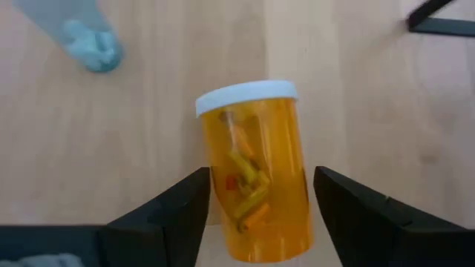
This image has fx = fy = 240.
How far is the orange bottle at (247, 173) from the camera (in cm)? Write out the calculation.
Actual size: about 3.7 cm
Opposite edges: (213, 177), (304, 167)
Size in pixels = sqrt((304 - 213)^2 + (177 - 167)^2) = 92 px
Depth = focal length * actual size / size in pixels = 240 * 3.7 / 92 = 9.7 cm
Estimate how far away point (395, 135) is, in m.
0.15
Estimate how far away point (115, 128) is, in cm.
12.3
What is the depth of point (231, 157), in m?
0.09
